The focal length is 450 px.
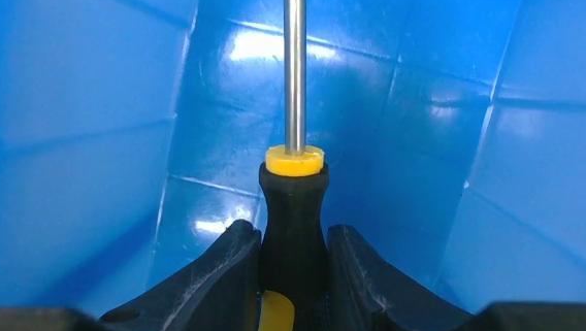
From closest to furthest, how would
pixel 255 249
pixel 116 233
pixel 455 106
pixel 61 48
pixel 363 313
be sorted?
pixel 363 313 < pixel 61 48 < pixel 255 249 < pixel 116 233 < pixel 455 106

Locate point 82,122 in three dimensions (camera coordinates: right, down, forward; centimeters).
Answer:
(-5.4, -1.1, 11.6)

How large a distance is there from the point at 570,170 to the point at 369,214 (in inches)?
3.29

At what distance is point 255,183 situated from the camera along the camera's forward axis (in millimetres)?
192

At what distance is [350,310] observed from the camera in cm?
9.4

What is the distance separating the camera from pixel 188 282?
0.302 feet

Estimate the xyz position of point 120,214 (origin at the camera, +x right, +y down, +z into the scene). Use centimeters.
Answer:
(-5.9, 1.7, 15.4)

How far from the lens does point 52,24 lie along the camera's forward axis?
0.09m

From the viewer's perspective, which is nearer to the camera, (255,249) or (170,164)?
(255,249)

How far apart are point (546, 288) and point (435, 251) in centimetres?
6.9

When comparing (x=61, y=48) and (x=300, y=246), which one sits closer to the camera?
(x=61, y=48)

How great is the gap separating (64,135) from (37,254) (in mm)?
29

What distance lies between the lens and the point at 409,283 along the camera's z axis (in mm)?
91

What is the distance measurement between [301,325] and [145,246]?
87 millimetres

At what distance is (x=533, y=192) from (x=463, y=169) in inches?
1.84

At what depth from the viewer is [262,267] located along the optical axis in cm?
13.2

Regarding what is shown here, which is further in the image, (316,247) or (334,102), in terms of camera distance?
(334,102)

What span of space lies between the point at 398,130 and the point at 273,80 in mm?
55

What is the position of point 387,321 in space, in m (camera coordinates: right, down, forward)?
(0.014, 0.023, 0.067)

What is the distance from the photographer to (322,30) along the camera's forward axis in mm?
180

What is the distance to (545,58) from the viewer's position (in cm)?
15.1

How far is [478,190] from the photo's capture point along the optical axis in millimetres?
182

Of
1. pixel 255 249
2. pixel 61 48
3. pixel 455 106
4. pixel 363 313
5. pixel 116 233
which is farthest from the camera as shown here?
pixel 455 106
